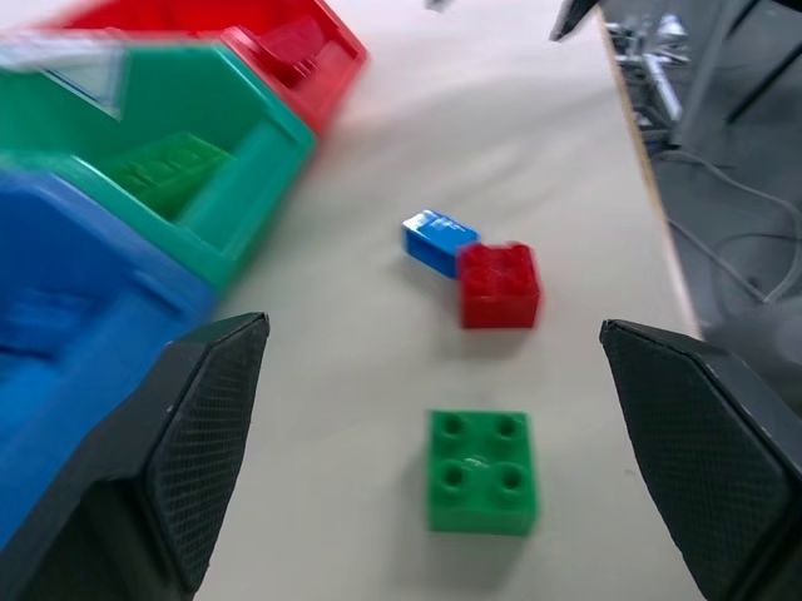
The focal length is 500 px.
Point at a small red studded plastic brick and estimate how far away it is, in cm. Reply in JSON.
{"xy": [499, 287], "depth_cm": 20.0}
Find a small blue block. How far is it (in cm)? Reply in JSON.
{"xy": [432, 234], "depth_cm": 23.2}
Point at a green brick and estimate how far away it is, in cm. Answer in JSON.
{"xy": [483, 491], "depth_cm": 14.1}
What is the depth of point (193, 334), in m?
0.08
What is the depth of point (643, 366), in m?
0.09
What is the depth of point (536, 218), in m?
0.26
